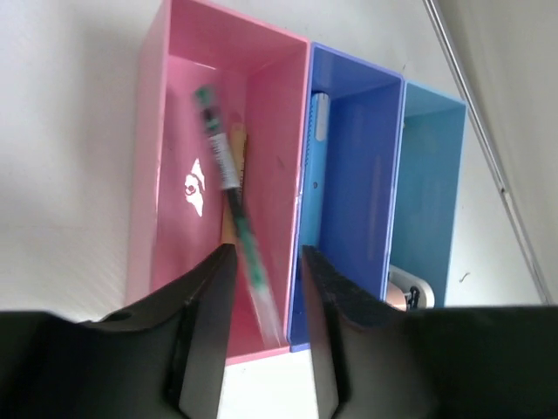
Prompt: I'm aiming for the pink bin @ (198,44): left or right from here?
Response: left

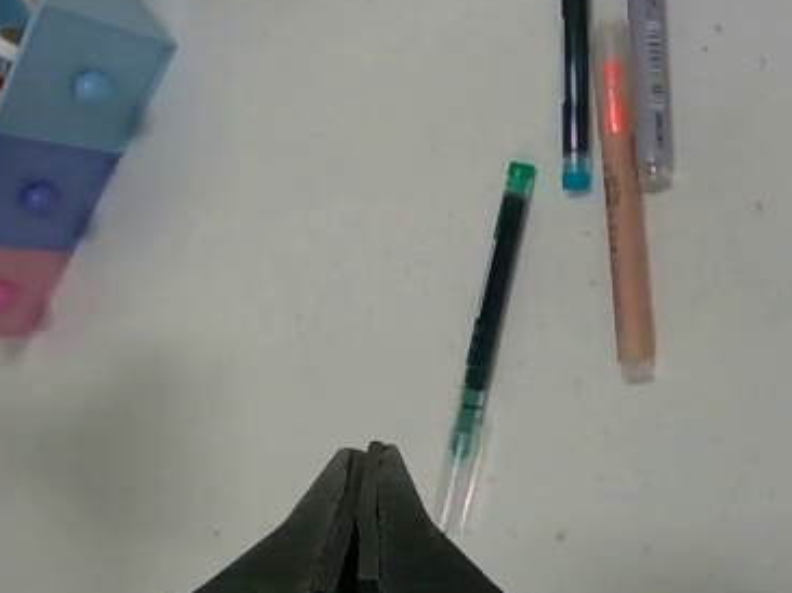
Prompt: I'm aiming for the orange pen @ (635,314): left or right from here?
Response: right

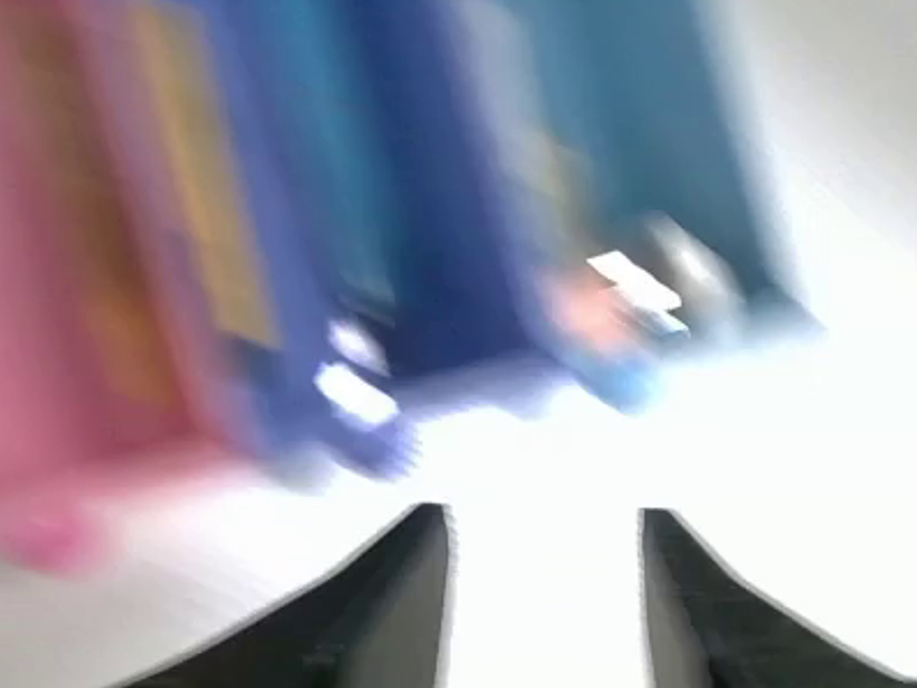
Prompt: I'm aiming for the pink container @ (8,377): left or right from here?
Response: left

